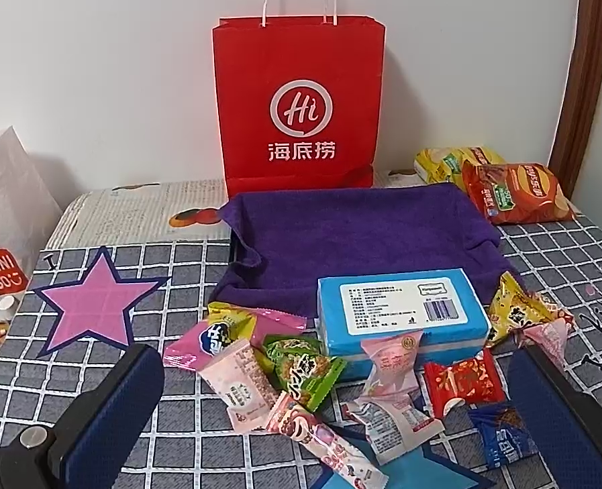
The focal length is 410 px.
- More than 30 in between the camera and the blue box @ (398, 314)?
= No.
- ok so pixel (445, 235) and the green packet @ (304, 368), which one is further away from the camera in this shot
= pixel (445, 235)
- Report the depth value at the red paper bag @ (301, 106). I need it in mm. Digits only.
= 534
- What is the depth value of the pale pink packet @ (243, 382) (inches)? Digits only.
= 13.4
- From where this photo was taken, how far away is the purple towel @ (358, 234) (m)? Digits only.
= 0.559
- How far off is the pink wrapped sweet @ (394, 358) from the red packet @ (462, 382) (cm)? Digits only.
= 7.9
